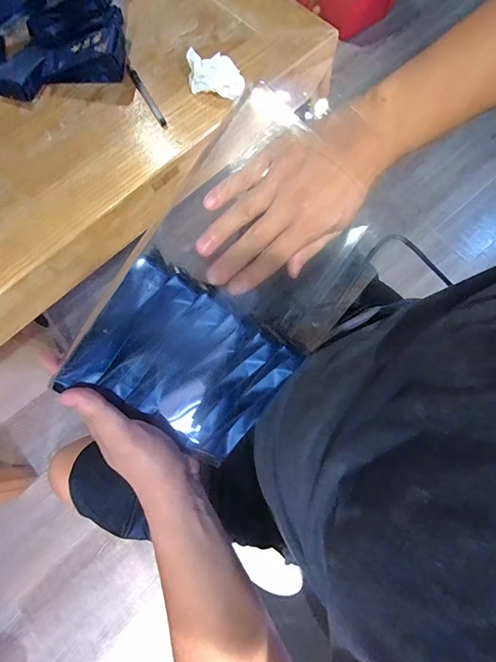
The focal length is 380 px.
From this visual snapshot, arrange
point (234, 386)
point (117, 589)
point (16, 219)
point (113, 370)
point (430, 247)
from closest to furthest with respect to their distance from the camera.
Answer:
point (113, 370), point (234, 386), point (16, 219), point (117, 589), point (430, 247)

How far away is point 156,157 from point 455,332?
0.472 metres

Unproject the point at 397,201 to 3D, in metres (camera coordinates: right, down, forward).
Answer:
(0.531, -0.460, 1.343)

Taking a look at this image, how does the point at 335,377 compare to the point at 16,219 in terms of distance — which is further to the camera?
the point at 16,219

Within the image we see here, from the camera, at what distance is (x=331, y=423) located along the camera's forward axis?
1.123 feet

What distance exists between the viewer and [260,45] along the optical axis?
60.4 centimetres

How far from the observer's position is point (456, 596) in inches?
6.81

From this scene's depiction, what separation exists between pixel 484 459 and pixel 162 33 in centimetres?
74.3

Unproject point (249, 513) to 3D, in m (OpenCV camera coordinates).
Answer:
(0.002, 0.246, 0.508)

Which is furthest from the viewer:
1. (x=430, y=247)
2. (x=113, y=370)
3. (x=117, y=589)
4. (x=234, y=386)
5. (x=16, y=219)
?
(x=430, y=247)

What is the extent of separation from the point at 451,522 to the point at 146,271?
242 mm

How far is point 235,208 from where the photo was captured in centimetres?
30.1

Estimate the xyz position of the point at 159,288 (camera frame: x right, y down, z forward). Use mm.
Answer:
(-67, -32, 285)

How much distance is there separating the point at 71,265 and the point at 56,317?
2.566 ft

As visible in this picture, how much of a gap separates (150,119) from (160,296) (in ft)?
1.325

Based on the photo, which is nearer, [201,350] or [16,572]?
[201,350]

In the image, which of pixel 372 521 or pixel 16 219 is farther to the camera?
pixel 16 219

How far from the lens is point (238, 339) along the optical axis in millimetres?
316

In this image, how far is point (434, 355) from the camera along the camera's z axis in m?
0.273

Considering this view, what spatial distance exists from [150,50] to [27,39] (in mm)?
201

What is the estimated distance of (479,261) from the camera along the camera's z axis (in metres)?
1.289

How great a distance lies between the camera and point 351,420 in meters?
0.322

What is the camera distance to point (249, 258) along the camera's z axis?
0.304m
